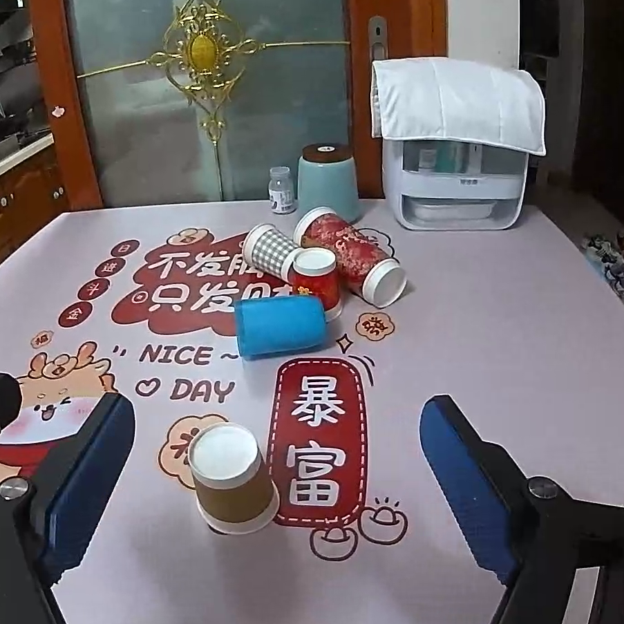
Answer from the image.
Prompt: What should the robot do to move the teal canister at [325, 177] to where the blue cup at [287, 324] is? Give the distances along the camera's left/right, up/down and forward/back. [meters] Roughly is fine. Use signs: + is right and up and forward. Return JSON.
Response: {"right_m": -0.07, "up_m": -0.24, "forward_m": -0.24}

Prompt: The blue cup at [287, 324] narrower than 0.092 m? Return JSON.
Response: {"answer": true}

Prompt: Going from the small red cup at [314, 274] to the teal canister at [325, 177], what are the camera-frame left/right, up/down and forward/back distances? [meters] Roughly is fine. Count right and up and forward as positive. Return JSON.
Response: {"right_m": 0.04, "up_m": 0.18, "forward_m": 0.19}

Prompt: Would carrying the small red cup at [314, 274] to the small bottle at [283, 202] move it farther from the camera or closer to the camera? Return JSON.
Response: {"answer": "farther"}

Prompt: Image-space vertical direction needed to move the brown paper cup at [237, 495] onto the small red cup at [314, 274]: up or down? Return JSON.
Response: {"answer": "up"}

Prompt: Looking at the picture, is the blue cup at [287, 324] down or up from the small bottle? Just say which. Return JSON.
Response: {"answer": "down"}

